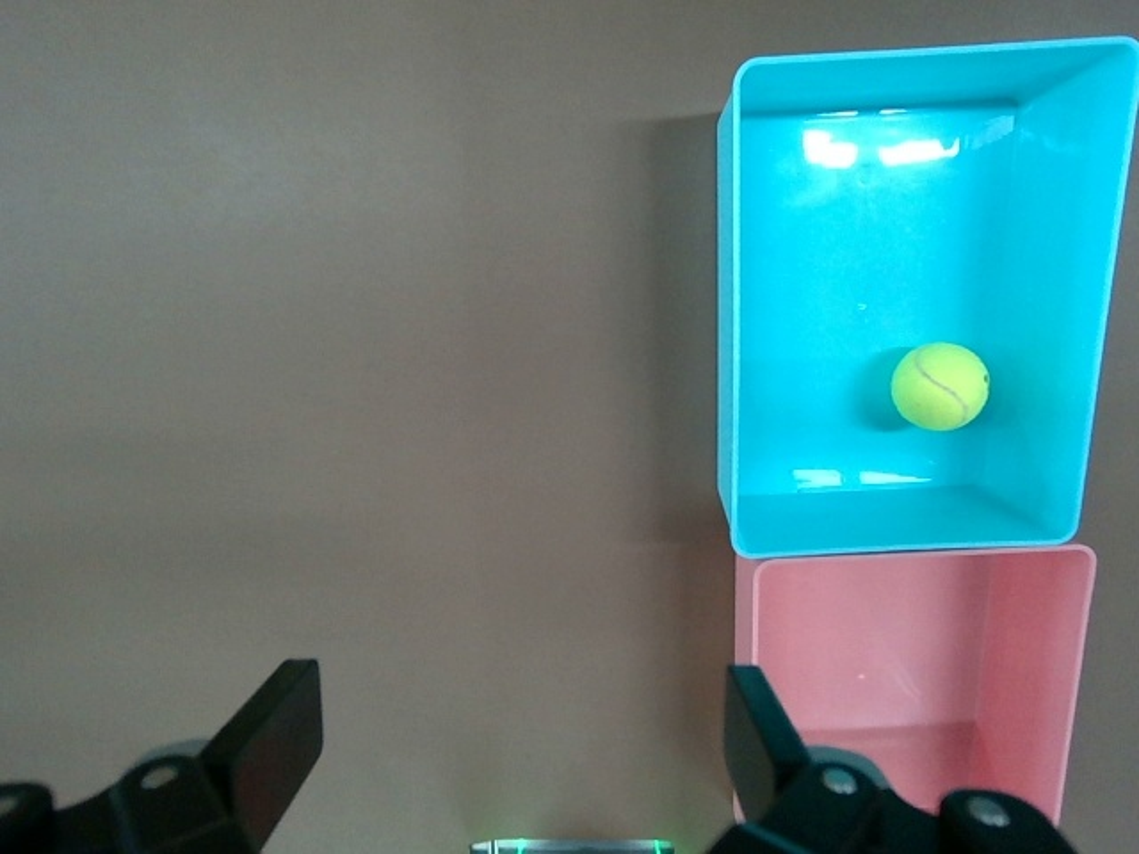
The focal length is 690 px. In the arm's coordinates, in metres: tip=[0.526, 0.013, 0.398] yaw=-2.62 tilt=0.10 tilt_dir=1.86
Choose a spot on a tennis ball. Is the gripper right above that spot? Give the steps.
Tennis ball: at (940, 386)
Spot straight below the gripper: (566, 399)
Gap right in the picture: about 0.270 m
Gap up in the picture: about 0.016 m
Picture right, in the arm's axes = (cos(yaw), sin(yaw)) = (cos(-2.62), sin(-2.62)) = (-0.867, -0.498)
Picture up, in the arm's axes = (-sin(yaw), cos(yaw)) = (0.498, -0.867)
Move = gap right * picture right + gap up * picture up = 0.270 * (-0.867, -0.498) + 0.016 * (0.498, -0.867) = (-0.226, -0.148) m
Target = tip + move = (0.526, 0.013) + (-0.226, -0.148) = (0.300, -0.135) m
Length of the move = sqrt((-0.226)^2 + (-0.148)^2) = 0.270 m
Lined up (within 0.02 m)? 0.270 >= 0.02, so no
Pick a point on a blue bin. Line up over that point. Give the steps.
Blue bin: at (730, 321)
Spot straight below the gripper: (566, 399)
Gap right in the picture: about 0.112 m
Gap up in the picture: about 0.065 m
Picture right, in the arm's axes = (cos(yaw), sin(yaw)) = (cos(-2.62), sin(-2.62)) = (-0.867, -0.498)
Picture up, in the arm's axes = (-sin(yaw), cos(yaw)) = (0.498, -0.867)
Move = gap right * picture right + gap up * picture up = 0.112 * (-0.867, -0.498) + 0.065 * (0.498, -0.867) = (-0.065, -0.112) m
Target = tip + move = (0.526, 0.013) + (-0.065, -0.112) = (0.461, -0.099) m
Length of the move = sqrt((-0.065)^2 + (-0.112)^2) = 0.129 m
Lined up before moving (within 0.02 m)? 0.129 >= 0.02, so no
